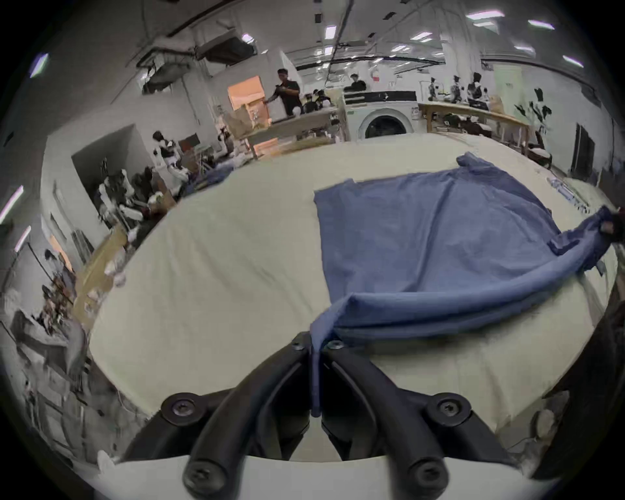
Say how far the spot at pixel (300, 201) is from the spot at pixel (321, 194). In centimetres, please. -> 5.8
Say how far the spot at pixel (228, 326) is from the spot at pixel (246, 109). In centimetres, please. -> 165.8
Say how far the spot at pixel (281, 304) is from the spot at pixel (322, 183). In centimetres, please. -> 37.6
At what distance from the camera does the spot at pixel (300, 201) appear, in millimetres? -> 457
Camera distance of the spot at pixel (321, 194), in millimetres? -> 433
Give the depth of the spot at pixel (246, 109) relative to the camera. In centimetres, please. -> 119.1
